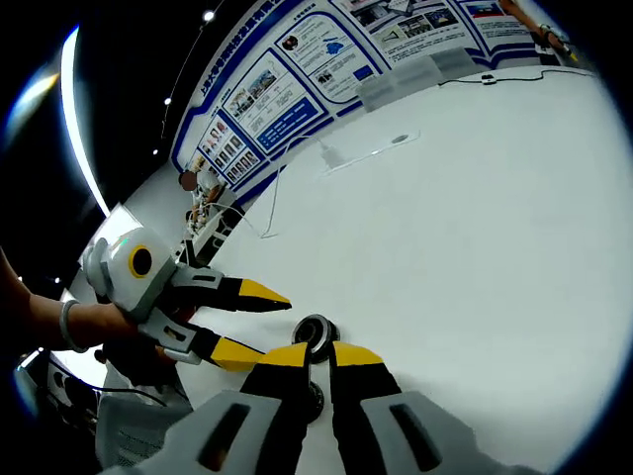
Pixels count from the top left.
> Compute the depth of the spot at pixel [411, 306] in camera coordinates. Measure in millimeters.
Approximately 147 mm.
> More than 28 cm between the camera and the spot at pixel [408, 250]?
No.
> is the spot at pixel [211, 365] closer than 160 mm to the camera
No.
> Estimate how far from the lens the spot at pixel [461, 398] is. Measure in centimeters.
Approximately 7.6 cm.
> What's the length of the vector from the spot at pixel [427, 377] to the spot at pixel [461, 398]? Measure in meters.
Approximately 0.029 m.
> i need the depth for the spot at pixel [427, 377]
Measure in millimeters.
Approximately 101 mm.
